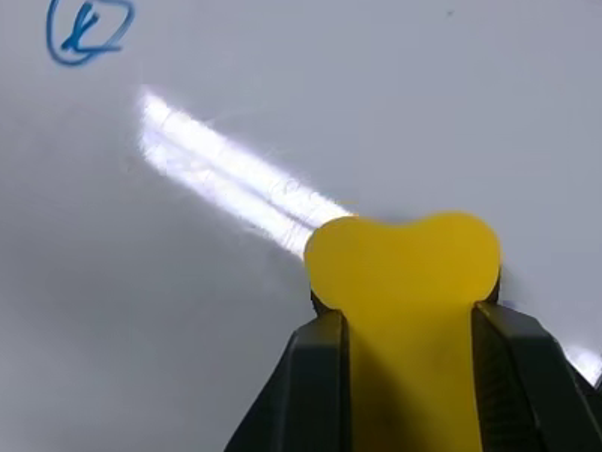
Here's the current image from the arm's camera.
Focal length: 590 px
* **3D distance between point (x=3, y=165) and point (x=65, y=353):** 47 mm
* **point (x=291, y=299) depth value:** 130 mm
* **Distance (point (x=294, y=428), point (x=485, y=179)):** 80 mm
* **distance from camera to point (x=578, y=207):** 121 mm
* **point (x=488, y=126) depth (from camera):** 129 mm
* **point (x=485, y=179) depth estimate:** 127 mm
